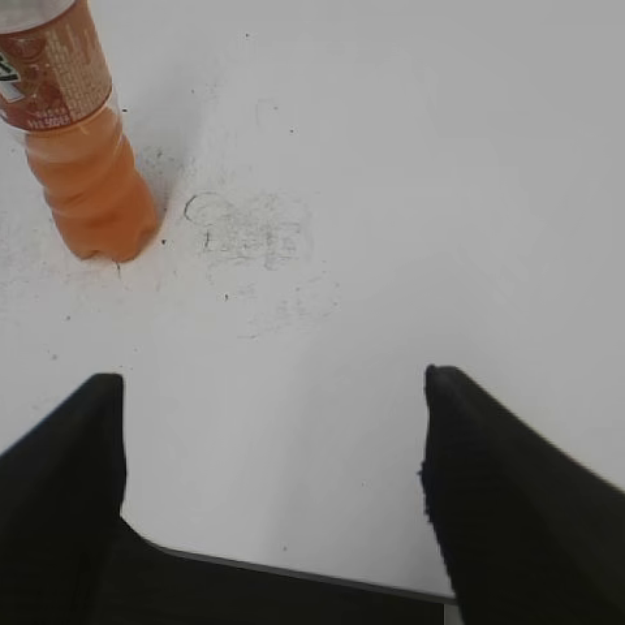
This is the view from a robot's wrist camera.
Pushing the bottle at pixel (34, 51) from its left side in the image, would it travel toward the middle or the edge of the photo?
A) the edge B) the middle
B)

If horizontal pixel positions are counted from the image's right edge, is the bottle at pixel (34, 51)'s value smaller or larger than the gripper's?
A) smaller B) larger
B)

